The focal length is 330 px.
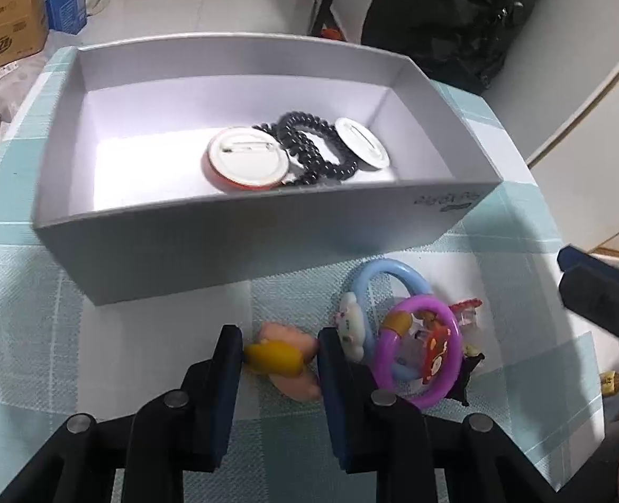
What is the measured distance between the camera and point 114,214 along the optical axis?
6.9 cm

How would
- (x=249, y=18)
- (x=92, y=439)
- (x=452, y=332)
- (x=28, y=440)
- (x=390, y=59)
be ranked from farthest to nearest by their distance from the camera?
(x=249, y=18) > (x=390, y=59) > (x=452, y=332) > (x=28, y=440) > (x=92, y=439)

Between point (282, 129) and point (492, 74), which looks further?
point (492, 74)

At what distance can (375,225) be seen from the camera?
0.423ft

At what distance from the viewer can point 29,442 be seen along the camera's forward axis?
7.5cm

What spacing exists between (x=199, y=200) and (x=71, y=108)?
7.9 centimetres

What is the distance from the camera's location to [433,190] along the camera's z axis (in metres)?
0.116

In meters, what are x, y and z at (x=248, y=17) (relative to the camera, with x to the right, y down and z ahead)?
(-0.222, -0.961, 1.065)

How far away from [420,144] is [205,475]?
195 mm

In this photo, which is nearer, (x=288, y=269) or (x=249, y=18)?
(x=288, y=269)

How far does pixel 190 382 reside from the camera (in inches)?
3.23

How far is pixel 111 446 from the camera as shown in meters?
0.058

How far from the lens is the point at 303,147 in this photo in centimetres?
15.8

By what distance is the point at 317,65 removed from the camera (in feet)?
0.512

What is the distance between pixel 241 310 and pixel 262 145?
8.3 centimetres

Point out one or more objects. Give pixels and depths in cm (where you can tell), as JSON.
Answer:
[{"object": "blue ring", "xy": [384, 279]}, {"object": "black bead bracelet", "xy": [315, 149]}, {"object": "yellow-and-pink hair clip", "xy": [280, 359], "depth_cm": 10.7}, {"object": "round white badge", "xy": [245, 159], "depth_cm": 15.3}, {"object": "purple ring", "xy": [419, 351]}, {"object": "grey box", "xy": [181, 237], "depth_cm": 9.0}]

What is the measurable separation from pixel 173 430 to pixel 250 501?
0.214 ft

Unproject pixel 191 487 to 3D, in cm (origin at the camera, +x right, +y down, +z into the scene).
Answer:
(-4.2, 8.9, 9.3)
